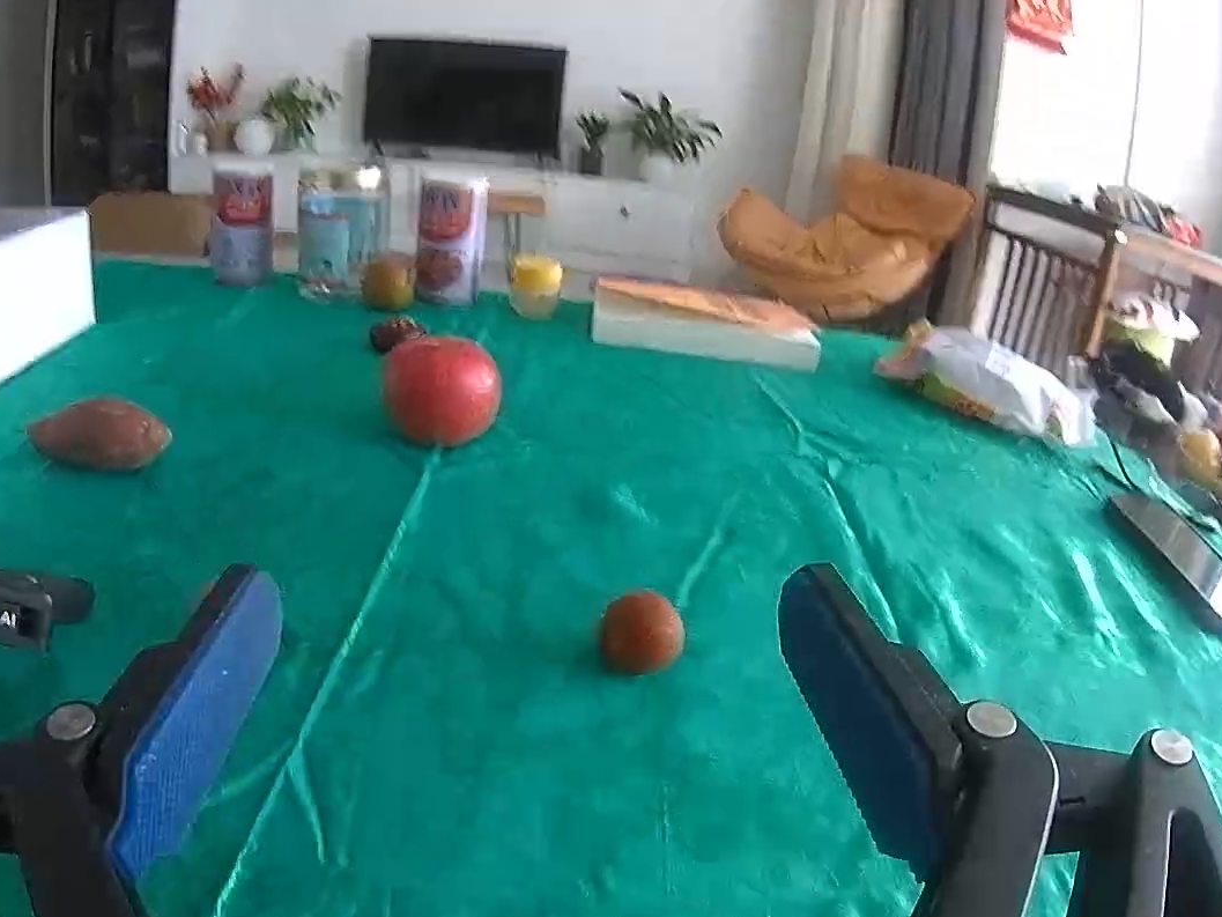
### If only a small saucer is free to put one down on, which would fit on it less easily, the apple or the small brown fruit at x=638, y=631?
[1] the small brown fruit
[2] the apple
[2] the apple

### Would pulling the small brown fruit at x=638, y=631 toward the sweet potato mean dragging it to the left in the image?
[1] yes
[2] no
[1] yes

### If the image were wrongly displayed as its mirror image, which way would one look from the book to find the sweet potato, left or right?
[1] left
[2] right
[2] right

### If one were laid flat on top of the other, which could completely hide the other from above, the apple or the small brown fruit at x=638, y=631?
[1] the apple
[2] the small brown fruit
[1] the apple

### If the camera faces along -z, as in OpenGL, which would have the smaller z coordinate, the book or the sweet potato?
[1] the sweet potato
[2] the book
[2] the book

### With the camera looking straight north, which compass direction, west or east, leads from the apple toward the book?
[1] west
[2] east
[2] east

